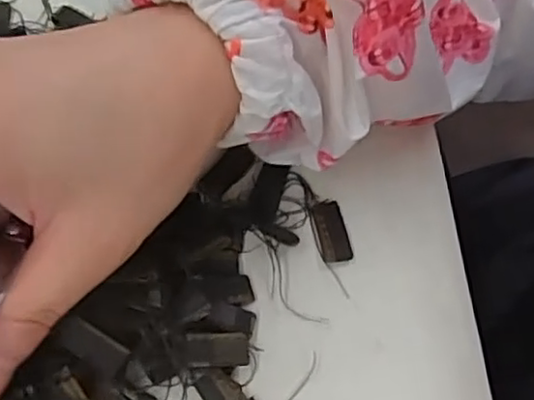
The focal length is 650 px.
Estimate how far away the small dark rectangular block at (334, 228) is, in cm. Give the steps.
Edge pixels: (321, 200), (339, 263)
Physical size ≈ 2.3 cm
Size in pixels = sqrt((339 - 321)^2 + (263 - 200)^2) = 66 px
Distance = focal length * physical size / size in pixels = 650 * 2.3 / 66 = 22.7 cm
